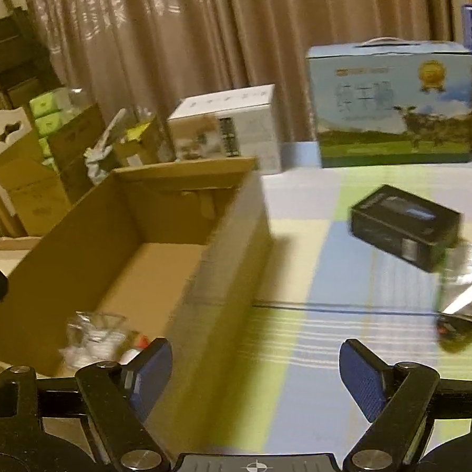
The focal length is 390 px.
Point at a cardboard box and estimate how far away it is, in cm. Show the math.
Position in the image: (232, 122)
Endpoints: (172, 140), (278, 128)
Apparent size = √((278 - 172)² + (140 - 128)²) = 107 px
Real size ≈ 18.8 cm
Depth = focal length × real size / apparent size = 390 × 18.8 / 107 = 68.5 cm
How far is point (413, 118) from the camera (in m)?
0.594
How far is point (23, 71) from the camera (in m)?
1.565
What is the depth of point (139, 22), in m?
1.483
